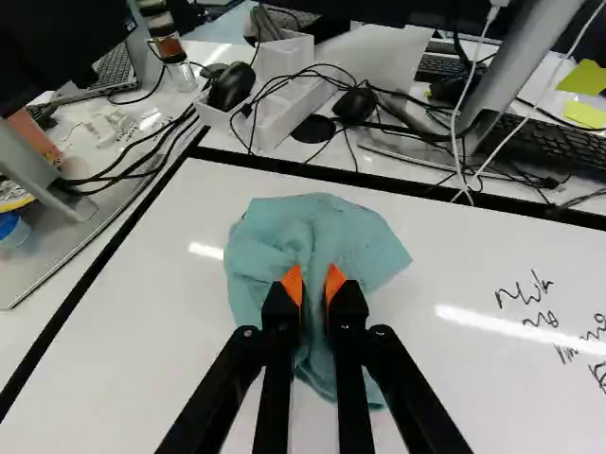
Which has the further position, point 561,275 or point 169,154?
point 169,154

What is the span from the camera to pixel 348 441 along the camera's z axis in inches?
3.06

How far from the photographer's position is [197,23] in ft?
8.410

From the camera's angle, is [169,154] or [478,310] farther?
[169,154]

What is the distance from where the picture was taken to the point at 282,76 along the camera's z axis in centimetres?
38.6

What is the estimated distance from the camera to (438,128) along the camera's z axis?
404 millimetres

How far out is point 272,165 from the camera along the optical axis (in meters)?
0.379

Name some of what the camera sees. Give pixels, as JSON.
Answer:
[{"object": "green towel", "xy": [327, 227]}]

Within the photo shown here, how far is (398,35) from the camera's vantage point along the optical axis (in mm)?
375

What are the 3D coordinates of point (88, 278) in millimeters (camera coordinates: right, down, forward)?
(-325, 62, 322)

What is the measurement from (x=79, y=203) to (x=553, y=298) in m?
0.676

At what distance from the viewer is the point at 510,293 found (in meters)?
0.267

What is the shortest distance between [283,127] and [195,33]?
3131mm

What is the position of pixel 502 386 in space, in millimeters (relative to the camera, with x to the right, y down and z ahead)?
(190, 149, 218)

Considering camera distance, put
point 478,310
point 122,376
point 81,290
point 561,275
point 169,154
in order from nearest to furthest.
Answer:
1. point 122,376
2. point 478,310
3. point 561,275
4. point 81,290
5. point 169,154

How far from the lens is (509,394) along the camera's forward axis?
21.5 centimetres

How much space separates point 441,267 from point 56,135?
834 millimetres

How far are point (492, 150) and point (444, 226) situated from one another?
162mm
